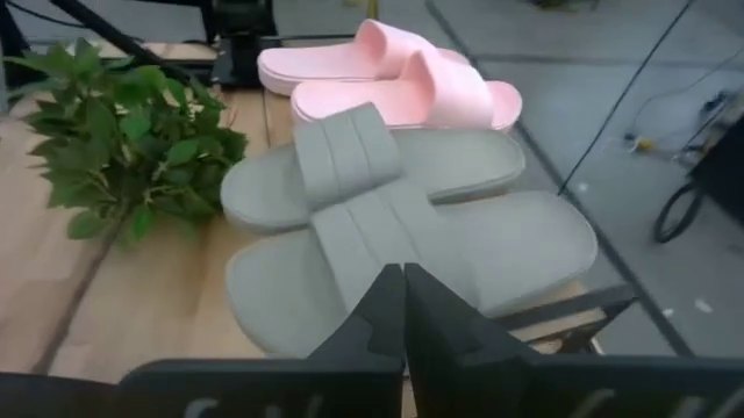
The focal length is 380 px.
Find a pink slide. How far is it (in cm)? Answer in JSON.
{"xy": [365, 59], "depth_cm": 43.9}
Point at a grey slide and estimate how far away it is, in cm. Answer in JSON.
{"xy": [347, 156], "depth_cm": 27.3}
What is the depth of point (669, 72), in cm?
315.5
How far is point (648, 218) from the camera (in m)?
1.863
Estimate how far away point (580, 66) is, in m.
3.092
